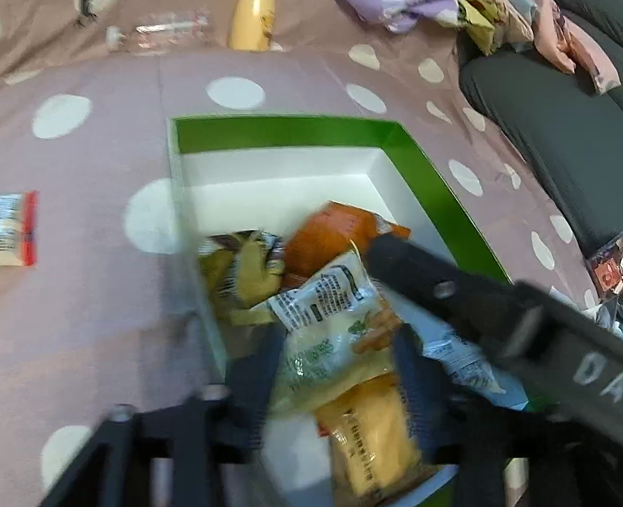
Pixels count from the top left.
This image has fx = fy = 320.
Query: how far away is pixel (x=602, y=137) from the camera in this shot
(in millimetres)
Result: 466 millimetres.
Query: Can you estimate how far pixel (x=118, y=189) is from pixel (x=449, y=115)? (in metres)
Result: 0.581 metres.
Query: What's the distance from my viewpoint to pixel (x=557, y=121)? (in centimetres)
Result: 52.6 centimetres.
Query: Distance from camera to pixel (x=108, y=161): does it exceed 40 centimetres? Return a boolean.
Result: False
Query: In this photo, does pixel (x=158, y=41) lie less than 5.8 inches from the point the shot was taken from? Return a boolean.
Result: False
